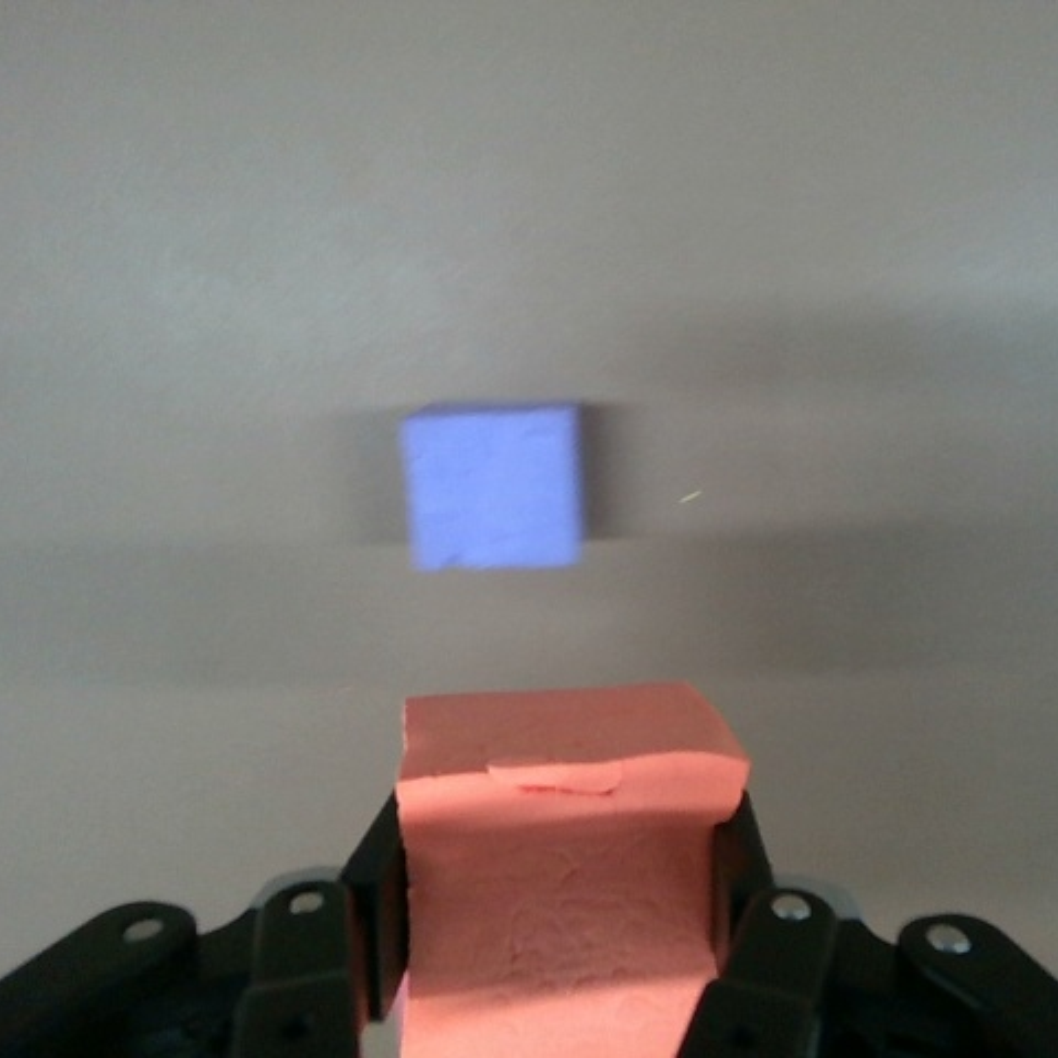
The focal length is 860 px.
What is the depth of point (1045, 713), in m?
0.408
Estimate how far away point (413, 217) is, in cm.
35.2
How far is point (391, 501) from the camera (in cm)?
38.0
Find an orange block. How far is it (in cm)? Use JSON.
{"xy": [560, 810], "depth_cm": 14.3}
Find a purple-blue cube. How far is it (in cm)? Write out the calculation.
Pixel: (492, 468)
Opposite edges: (409, 487), (581, 483)
Size in the image = sqrt((581 - 409)^2 + (487 - 483)^2) = 172 px
Real size ≈ 6.5 cm
Distance = focal length * real size / size in the image = 860 * 6.5 / 172 = 32.5 cm
